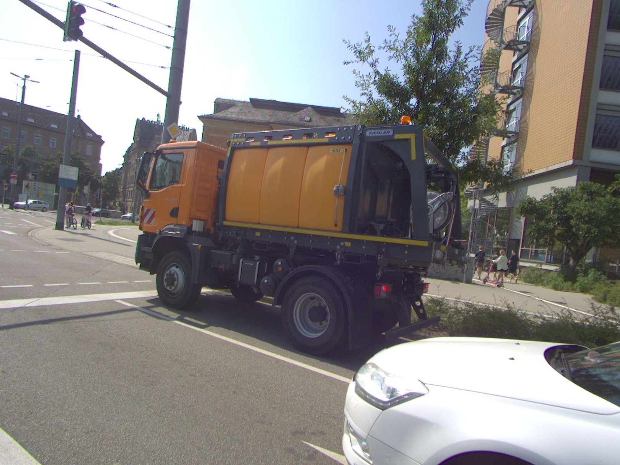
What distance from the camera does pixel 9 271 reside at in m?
8.33

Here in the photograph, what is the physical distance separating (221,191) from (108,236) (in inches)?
714

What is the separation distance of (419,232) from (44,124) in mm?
93740

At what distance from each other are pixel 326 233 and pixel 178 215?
3.13m

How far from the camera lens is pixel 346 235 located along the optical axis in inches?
198

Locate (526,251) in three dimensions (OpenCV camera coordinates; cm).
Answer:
(1679, 145, 2971)

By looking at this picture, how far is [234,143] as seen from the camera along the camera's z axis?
252 inches

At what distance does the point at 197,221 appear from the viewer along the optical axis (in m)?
7.12

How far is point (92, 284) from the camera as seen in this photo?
324 inches

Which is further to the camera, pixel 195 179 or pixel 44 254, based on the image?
pixel 44 254

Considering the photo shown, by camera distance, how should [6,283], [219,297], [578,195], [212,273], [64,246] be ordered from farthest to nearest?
[578,195], [64,246], [219,297], [6,283], [212,273]

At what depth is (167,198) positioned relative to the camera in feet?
23.5

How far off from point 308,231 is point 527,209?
22881mm

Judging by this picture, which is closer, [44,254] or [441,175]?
[441,175]

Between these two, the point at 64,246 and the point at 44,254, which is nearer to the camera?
the point at 44,254

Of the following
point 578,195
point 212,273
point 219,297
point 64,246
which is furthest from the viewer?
point 578,195

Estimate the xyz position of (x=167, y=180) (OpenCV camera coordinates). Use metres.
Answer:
(-2.77, -0.97, 7.46)

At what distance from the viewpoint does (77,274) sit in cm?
924

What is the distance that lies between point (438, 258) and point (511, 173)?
330 cm

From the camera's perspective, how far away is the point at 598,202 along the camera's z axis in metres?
20.4

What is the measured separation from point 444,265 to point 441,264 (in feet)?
0.12

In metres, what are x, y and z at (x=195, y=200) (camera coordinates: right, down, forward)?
(-2.10, -0.57, 7.00)

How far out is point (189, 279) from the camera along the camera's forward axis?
6.72 metres
